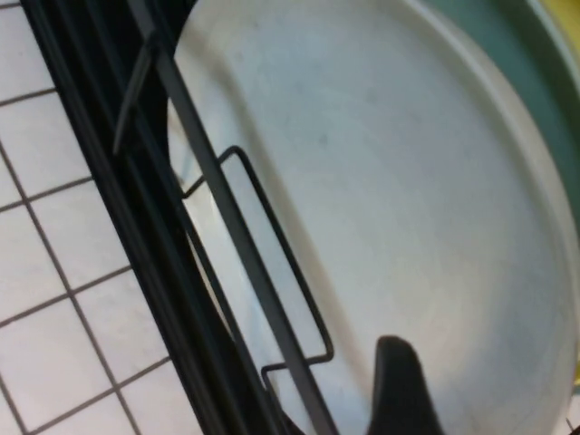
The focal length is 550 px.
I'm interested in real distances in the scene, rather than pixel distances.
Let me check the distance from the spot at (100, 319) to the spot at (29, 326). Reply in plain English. 42mm or so.
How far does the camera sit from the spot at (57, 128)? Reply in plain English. I'd estimate 377mm.
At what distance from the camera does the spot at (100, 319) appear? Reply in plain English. About 367mm from the camera.
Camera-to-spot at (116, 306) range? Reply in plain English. That's 373mm.
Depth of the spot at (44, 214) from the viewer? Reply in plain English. 364mm, roughly.
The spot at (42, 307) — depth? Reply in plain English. The camera is 353mm from the spot at (42, 307).
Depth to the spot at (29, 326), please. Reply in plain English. Approximately 349mm.
